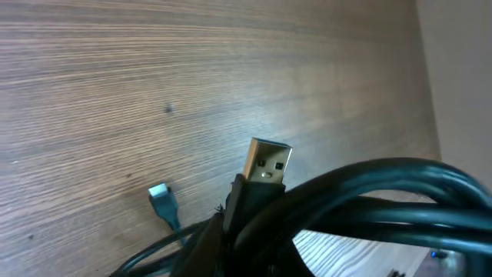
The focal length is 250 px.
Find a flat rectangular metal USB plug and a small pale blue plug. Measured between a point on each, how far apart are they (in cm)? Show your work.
Flat rectangular metal USB plug: at (267, 163), depth ≈ 7.6 cm
Small pale blue plug: at (158, 192), depth ≈ 23.9 cm
Offset in the image plane ≈ 10.1 cm
Depth offset = 23.9 − 7.6 = 16.3 cm
Total distance = √(offset in the image plane² + depth offset²) = √(10.1² + 16.3²) = 19.2 cm
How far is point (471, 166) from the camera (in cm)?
69.1
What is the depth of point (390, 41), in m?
0.579
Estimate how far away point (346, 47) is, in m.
0.461
